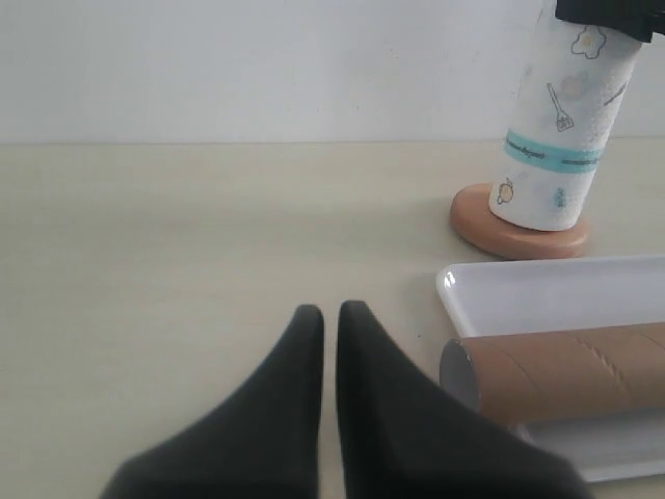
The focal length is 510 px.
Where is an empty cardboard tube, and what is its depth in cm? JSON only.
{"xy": [561, 369], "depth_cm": 29.4}
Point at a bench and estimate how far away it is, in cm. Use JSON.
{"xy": [157, 229], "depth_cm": 49.1}
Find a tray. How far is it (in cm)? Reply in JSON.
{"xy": [521, 287], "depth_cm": 43.7}
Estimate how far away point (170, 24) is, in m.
0.577
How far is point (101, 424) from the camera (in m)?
0.308
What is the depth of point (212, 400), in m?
0.326
